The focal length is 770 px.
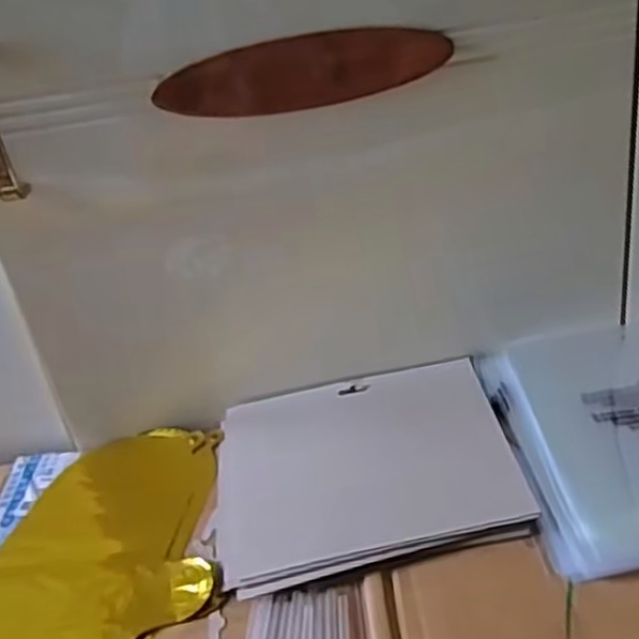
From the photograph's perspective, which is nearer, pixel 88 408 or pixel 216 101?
pixel 216 101

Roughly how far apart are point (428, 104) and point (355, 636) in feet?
1.491

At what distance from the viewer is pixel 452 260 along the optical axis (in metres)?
0.723

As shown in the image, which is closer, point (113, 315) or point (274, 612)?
point (274, 612)

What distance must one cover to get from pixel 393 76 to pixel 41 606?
15.93 inches

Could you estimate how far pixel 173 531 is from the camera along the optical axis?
0.564 m

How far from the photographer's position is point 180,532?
56.2 centimetres

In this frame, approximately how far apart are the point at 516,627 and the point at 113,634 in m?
0.238

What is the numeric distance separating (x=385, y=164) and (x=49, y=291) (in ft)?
1.031

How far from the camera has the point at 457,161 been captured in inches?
28.36

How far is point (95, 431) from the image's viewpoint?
0.644 meters

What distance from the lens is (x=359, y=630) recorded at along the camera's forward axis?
47.9 cm

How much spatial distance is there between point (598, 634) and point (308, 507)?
198mm

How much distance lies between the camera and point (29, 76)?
0.668 m

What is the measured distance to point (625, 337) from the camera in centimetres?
64.7

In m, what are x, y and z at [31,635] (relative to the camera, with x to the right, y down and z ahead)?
(-0.171, 0.186, 0.509)

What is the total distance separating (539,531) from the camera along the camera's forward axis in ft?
1.669

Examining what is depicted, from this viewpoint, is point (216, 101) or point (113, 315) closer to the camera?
point (216, 101)

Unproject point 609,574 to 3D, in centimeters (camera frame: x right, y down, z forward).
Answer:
(17.7, 15.3, 48.2)

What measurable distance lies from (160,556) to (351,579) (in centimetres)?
13.2

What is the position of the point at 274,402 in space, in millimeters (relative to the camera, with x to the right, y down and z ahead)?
(-35, 65, 641)
